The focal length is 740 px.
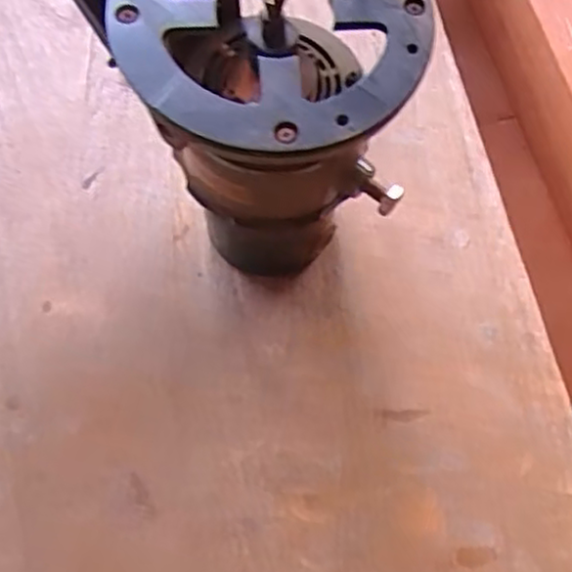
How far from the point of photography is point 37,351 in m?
0.526

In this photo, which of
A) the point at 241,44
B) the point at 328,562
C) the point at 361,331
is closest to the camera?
the point at 241,44

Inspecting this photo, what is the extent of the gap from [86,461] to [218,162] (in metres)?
0.230

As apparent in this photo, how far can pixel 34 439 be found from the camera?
0.504 metres

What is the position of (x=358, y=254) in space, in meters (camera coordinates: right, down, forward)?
(0.055, -0.024, 0.555)

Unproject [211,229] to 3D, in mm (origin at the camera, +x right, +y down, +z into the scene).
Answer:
(-55, -43, 554)

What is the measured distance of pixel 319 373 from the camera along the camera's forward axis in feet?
1.717

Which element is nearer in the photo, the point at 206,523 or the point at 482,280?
the point at 206,523

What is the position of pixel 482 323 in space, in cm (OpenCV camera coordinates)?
(14.6, 2.8, 54.1)

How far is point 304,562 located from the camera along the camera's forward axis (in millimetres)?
481

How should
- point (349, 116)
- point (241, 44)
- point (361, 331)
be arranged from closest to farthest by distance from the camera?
point (349, 116)
point (241, 44)
point (361, 331)

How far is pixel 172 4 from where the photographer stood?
35.1 cm

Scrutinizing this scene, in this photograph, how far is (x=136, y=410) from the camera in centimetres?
51.2

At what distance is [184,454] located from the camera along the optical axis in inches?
19.78

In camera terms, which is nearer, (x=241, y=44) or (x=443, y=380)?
(x=241, y=44)

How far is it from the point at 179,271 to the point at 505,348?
247 mm

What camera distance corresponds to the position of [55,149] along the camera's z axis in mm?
578

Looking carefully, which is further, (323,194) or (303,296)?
(303,296)

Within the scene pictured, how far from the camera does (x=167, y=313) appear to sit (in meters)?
0.540

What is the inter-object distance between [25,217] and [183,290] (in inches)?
5.17

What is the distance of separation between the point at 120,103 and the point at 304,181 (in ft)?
0.840

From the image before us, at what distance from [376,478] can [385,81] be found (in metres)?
0.278

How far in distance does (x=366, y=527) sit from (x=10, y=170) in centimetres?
37.1
